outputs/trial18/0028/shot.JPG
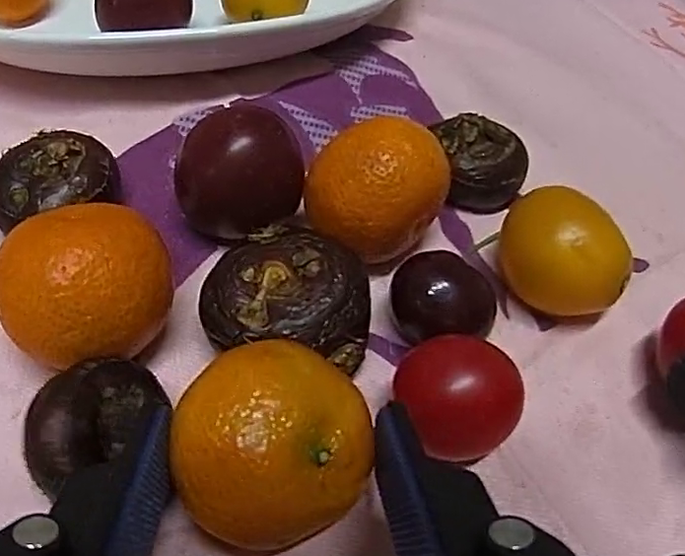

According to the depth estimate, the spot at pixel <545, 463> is 14.6 cm from the camera.
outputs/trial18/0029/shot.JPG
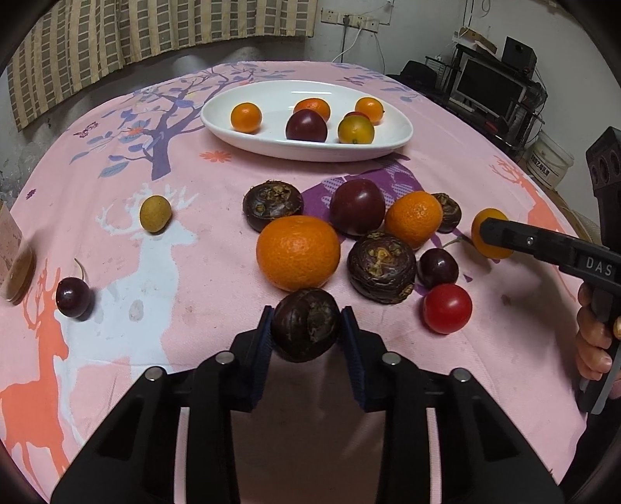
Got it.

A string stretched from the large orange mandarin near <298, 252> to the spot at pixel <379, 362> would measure 6.2 cm.
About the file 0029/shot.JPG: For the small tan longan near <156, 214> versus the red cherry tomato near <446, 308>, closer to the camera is the red cherry tomato.
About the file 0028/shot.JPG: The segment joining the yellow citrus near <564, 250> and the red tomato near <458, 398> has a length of 5.7 cm.
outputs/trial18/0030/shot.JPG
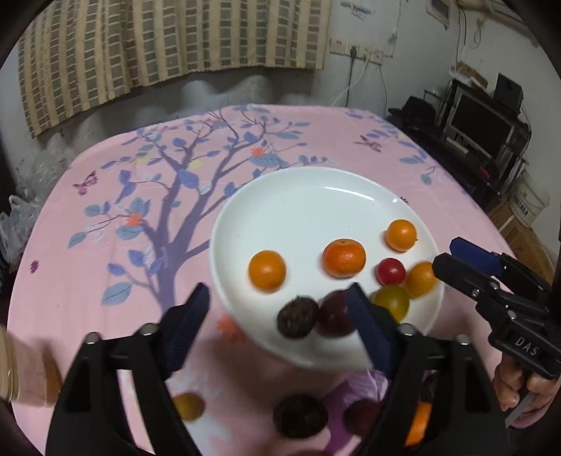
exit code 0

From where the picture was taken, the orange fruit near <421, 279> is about 16.8 cm away.
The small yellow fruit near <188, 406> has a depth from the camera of 11.3 cm.
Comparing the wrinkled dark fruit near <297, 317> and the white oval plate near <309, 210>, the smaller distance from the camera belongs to the wrinkled dark fruit.
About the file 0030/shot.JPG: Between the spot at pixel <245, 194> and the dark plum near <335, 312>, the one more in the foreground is the dark plum near <335, 312>.
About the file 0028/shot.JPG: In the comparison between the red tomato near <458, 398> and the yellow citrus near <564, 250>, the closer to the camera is the red tomato.
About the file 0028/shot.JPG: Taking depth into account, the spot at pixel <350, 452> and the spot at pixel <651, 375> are 10.8 cm apart.
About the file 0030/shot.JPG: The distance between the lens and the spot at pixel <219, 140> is 38.3 cm.
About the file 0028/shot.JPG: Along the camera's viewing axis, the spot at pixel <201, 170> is 16.2 cm out.
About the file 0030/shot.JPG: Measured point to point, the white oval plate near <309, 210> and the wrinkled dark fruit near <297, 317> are 15.0 cm apart.
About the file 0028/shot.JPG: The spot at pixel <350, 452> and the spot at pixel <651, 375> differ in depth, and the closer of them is the spot at pixel <350, 452>.
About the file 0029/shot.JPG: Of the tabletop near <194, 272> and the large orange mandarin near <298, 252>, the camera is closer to the large orange mandarin.
